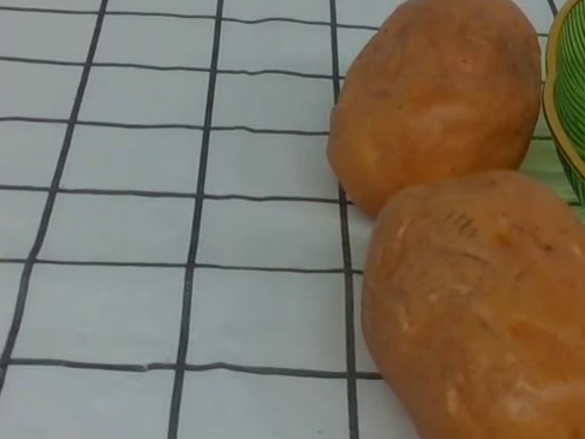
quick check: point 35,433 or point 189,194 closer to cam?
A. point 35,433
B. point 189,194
A. point 35,433
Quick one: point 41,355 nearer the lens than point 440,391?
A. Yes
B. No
B. No
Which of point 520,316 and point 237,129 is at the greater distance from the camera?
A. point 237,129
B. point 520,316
A. point 237,129
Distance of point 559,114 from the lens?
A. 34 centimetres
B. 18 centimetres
A. 34 centimetres
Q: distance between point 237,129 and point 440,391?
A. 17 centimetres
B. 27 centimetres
A. 17 centimetres
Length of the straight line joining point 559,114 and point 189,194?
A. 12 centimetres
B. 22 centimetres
A. 12 centimetres
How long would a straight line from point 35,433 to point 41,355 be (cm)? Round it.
3 centimetres
